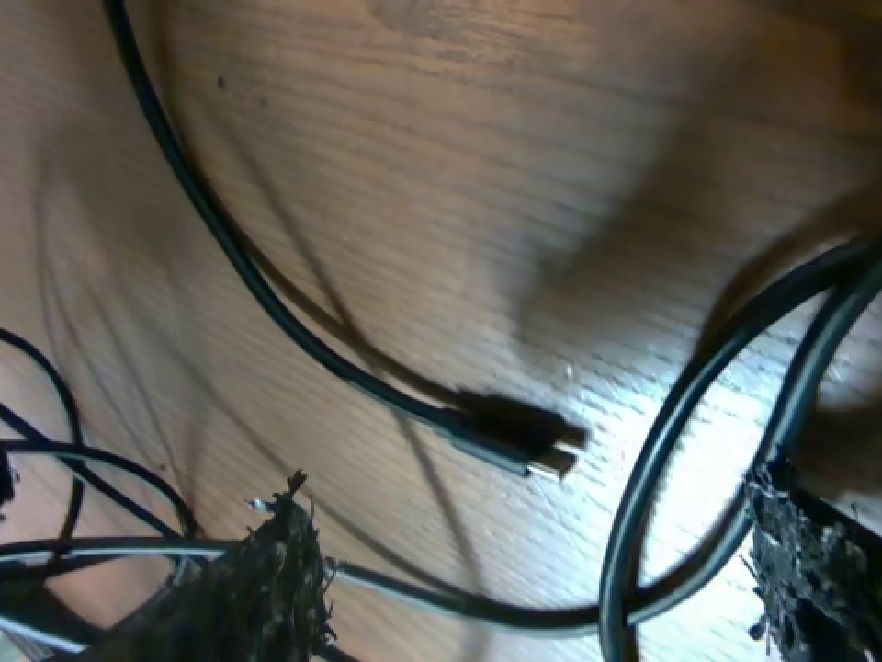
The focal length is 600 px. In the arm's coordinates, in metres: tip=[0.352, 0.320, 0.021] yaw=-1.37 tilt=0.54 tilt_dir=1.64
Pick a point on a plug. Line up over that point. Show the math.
Plug: at (535, 451)
Going straight down, the gripper lands at: (596, 458)
Error right in the picture: about -0.014 m
Error up in the picture: about -0.002 m
Picture right, in the arm's axes = (cos(yaw), sin(yaw)) = (cos(-1.37), sin(-1.37)) = (0.199, -0.980)
Picture up, in the arm's axes = (-sin(yaw), cos(yaw)) = (0.980, 0.199)
Move = error right * picture right + error up * picture up = -0.014 * (0.199, -0.980) + (-0.002) * (0.980, 0.199) = (-0.005, 0.013) m
Target = tip + move = (0.352, 0.320) + (-0.005, 0.013) = (0.347, 0.333) m
Distance to move = sqrt((-0.005)^2 + 0.013^2) = 0.014 m
Lined up already (within 0.02 m)? 0.014 < 0.02, so yes
